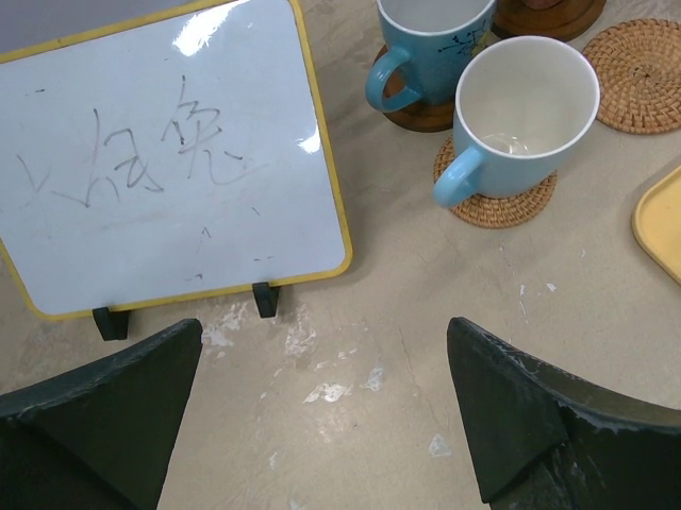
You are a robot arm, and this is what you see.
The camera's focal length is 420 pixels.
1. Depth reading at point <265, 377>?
Approximately 35.3 centimetres
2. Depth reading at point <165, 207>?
Approximately 32.8 centimetres
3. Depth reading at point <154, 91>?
Approximately 29.9 centimetres
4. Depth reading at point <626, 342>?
Approximately 30.6 centimetres
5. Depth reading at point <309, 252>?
Approximately 33.1 centimetres
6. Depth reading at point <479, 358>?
Approximately 11.4 centimetres
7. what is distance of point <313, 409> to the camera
Approximately 34.0 centimetres
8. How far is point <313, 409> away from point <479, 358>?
Approximately 25.4 centimetres
